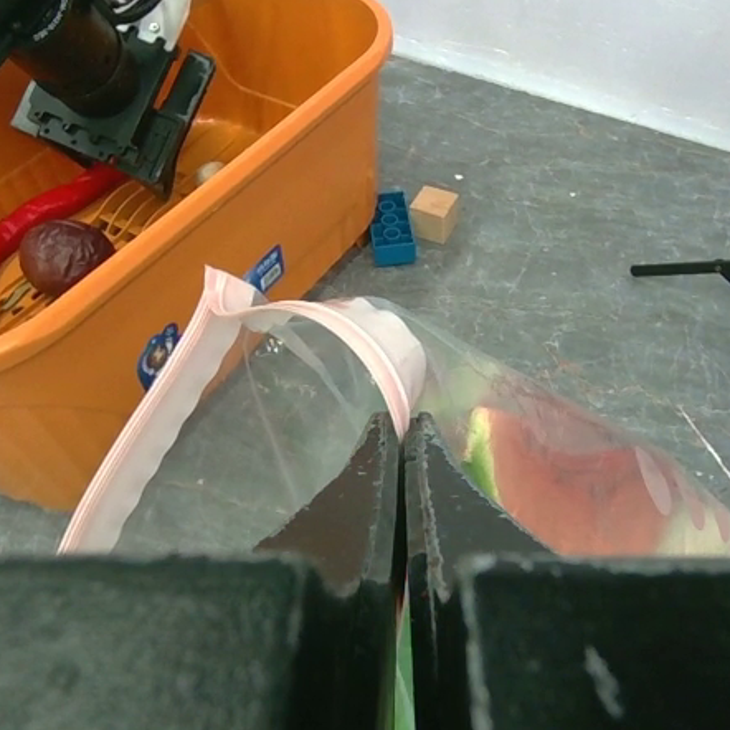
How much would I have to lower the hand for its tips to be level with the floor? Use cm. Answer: 26.0 cm
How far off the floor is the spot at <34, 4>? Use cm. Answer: 21.9 cm
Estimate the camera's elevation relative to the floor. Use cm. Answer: 38.7 cm
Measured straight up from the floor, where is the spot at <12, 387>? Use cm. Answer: 13.3 cm
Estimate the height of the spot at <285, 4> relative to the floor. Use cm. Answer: 15.0 cm
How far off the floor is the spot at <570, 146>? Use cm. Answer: 0.0 cm
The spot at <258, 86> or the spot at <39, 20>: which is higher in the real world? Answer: The spot at <39, 20>
